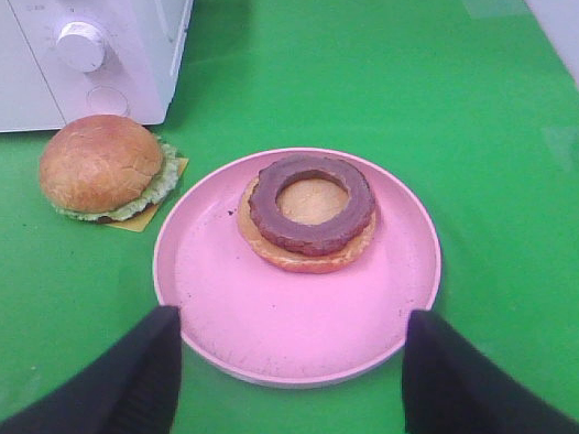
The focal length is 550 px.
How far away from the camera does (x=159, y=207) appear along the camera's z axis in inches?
18.20

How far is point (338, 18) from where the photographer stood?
62.4 cm

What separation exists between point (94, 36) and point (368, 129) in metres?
0.243

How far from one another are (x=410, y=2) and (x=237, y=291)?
41.5 cm

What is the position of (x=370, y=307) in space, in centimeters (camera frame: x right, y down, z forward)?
(5.7, 6.3, 38.6)

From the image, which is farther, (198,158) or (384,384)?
(198,158)

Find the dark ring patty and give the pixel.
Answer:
(308, 207)

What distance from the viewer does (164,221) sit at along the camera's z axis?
1.490ft

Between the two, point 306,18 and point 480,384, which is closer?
point 480,384

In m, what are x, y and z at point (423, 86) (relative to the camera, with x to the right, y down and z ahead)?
(0.130, -0.127, 0.533)

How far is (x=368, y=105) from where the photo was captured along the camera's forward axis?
1.720ft

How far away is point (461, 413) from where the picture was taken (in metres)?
0.095

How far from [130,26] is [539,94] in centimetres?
36.6

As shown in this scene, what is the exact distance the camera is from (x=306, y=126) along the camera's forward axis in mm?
514

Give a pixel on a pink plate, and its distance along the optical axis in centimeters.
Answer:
(263,312), 39.0 centimeters

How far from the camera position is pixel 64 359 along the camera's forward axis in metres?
0.387

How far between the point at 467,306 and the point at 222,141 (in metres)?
0.262

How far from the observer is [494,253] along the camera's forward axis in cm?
40.4

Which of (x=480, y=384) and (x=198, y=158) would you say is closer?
(x=480, y=384)
